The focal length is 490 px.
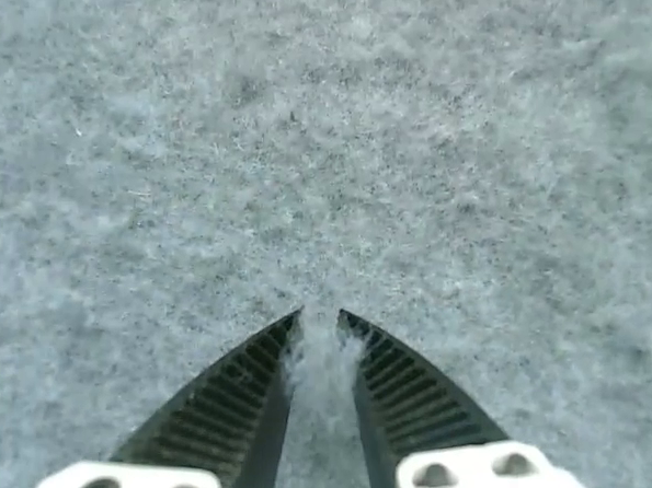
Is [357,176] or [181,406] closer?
[181,406]

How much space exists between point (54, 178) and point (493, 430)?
0.139 metres

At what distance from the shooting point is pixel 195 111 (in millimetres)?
152

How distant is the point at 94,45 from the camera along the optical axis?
15.7 centimetres

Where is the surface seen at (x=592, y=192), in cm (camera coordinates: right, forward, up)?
(7.7, 14.3, 1.5)

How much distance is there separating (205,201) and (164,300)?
0.031 meters

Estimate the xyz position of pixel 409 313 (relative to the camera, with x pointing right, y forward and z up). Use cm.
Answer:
(2.4, 14.1, -2.0)

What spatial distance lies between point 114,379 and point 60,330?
0.021 metres

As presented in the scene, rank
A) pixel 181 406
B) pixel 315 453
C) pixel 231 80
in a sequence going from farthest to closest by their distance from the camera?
pixel 231 80 > pixel 315 453 > pixel 181 406

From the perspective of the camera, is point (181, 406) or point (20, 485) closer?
point (181, 406)

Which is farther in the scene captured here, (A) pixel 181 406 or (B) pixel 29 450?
(B) pixel 29 450

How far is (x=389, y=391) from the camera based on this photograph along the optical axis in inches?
4.02

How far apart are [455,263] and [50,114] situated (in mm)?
131

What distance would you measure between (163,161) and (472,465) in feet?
0.390

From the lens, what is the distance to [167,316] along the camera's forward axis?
0.473 feet

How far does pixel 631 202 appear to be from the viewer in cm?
14.2

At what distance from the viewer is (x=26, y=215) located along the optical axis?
0.150 metres

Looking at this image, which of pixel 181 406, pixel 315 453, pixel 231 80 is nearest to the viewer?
pixel 181 406

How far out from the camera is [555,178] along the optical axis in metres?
0.144

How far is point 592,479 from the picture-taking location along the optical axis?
0.132 meters

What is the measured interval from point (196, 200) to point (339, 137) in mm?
47

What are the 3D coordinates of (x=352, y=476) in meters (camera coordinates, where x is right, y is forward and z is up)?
(0.007, 0.127, -0.060)

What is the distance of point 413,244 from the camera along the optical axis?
0.471 feet
